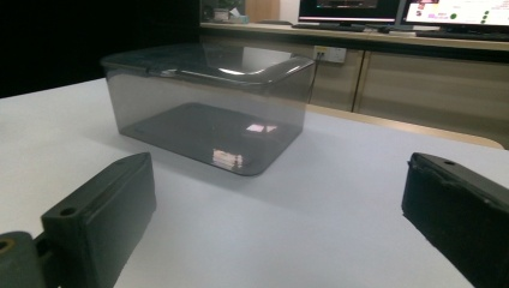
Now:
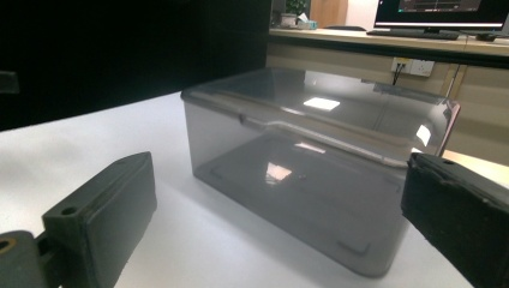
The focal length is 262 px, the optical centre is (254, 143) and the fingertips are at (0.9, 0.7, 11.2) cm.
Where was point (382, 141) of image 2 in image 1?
[245, 75]
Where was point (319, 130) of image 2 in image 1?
[202, 72]
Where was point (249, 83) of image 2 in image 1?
[160, 50]
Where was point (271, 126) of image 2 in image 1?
[167, 72]
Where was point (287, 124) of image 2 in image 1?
[179, 70]
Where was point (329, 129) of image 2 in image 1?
[210, 71]
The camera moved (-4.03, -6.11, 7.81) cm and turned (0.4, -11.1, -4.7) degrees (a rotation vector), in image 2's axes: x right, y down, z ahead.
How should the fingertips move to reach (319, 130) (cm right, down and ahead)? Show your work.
Match in image 1: (202, 72)
Lens distortion: small
Corrected for the turn = (202, 72) rotated by (-0.4, 11.1, 4.7) degrees = (259, 73)
Shift in x = 259 - 319 = -60 px
Pixels from centre = 259 - 254 = 5 px
Depth = (focal length · move right - pixels from centre · move ahead) / shift = (262 · (-4.03) - 5 · 7.81) / (-60) = (-1055.86 - 39.05) / (-60) = -1094.91 / (-60) = 18.2 cm
Right of the camera = (x - centre x) · depth / focal length = (319 - 254) · 18.2 / 262 = 4.5 cm
Down from the camera = (y - centre y) · depth / focal length = (130 - 143) · 18.2 / 262 = -0.9 cm
From the fingertips = (right, down, depth) - fingertips = (4.5, -0.9, 18.2) - (0.9, 0.7, 11.2) = (3.6, -1.6, 7.0) cm
Would closing now pinch that exact spot? no
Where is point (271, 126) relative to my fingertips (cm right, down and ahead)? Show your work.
Match in image 1: (167, 72)
Lens distortion: small
Corrected for the turn = (167, 72) rotated by (-0.4, 11.1, 4.7) degrees = (226, 72)
Shift in y = 72 - 126 = -54 px
Pixels from centre = 72 - 143 = -71 px
Depth = (focal length · move down - pixels from centre · move ahead) / shift = (262 · (-6.11) - (-71) · 7.81) / (-54) = (-1600.82 - (-554.51)) / (-54) = -1046.31 / (-54) = 19.4 cm
Right of the camera = (x - centre x) · depth / focal length = (271 - 254) · 19.4 / 262 = 1.3 cm
Down from the camera = (y - centre y) · depth / focal length = (126 - 143) · 19.4 / 262 = -1.3 cm
From the fingertips = (right, down, depth) - fingertips = (1.3, -1.3, 19.4) - (0.9, 0.7, 11.2) = (0.4, -2.0, 8.2) cm
Would closing now pinch that exact spot? no
